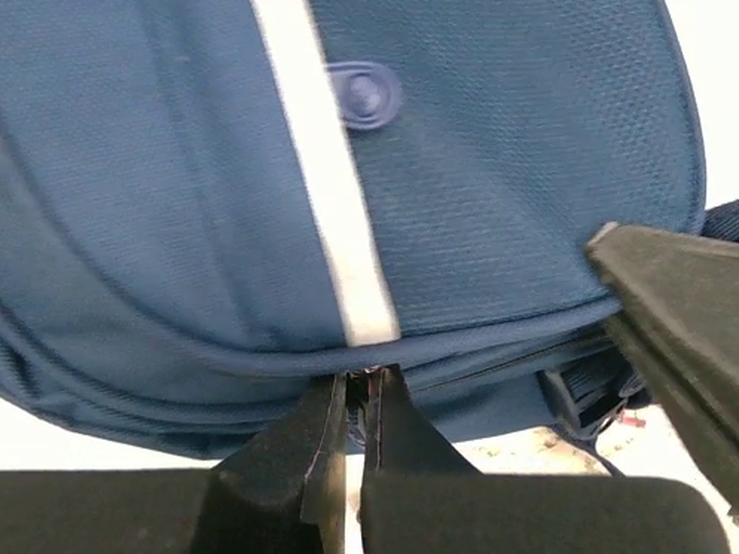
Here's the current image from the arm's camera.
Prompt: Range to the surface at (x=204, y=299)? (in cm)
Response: About 12.3 cm.

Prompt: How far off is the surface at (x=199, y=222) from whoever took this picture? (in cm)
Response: About 12.2 cm.

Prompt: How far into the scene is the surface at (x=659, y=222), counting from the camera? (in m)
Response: About 0.139 m.

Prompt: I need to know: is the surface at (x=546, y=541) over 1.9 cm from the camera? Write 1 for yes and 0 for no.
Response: 1

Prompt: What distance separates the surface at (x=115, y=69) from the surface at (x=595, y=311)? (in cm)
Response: About 11.8 cm.

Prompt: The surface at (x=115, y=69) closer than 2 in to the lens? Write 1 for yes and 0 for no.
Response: 0

